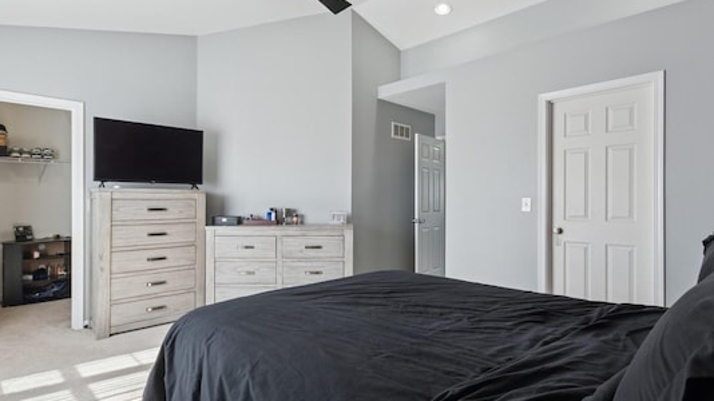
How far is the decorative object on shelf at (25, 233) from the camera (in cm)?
498.8
